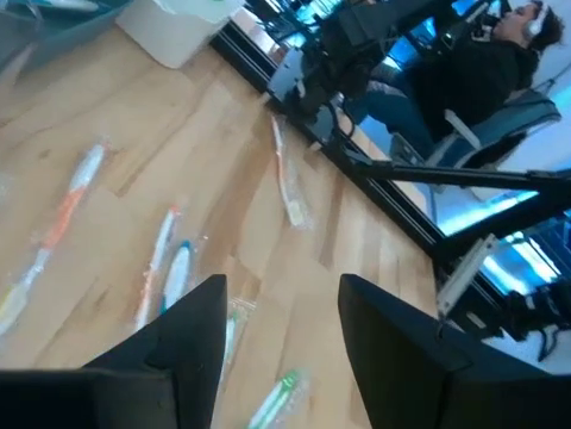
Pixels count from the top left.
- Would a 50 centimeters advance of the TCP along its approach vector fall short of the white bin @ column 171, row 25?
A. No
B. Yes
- A. No
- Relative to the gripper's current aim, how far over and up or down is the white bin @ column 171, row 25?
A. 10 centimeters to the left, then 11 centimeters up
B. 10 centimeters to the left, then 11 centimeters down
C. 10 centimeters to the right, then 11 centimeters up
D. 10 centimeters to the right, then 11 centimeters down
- A. 10 centimeters to the left, then 11 centimeters up
